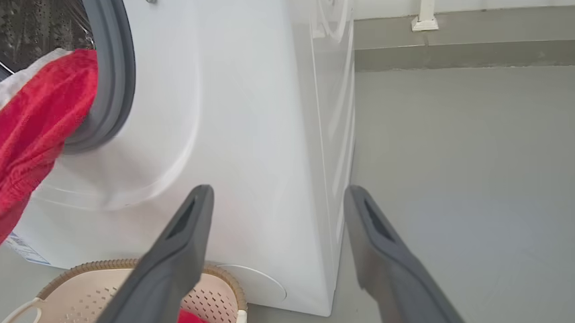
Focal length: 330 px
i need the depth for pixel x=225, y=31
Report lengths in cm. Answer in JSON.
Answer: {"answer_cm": 19.4}
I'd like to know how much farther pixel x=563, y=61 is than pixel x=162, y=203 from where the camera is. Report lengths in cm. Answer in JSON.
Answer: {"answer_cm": 52.8}
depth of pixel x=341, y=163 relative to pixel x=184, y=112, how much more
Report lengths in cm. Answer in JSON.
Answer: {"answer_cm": 20.9}
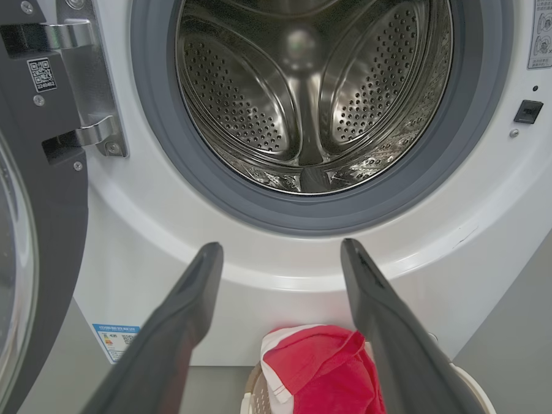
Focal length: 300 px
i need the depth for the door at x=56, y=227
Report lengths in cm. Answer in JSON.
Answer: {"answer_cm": 22.7}
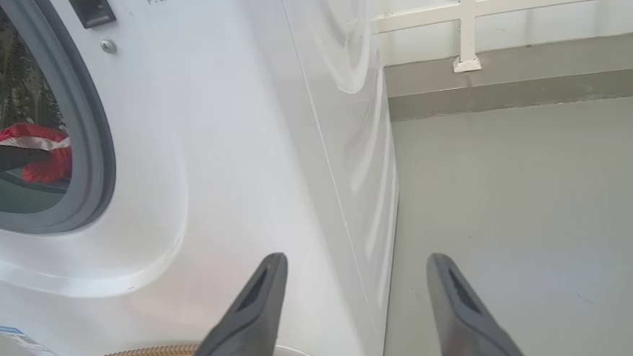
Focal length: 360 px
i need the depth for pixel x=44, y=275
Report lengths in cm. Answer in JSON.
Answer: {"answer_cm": 39.9}
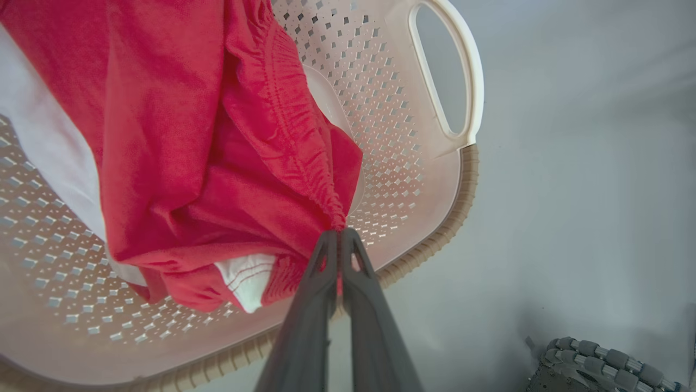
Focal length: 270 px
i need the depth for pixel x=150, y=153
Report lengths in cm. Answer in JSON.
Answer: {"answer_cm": 12.6}
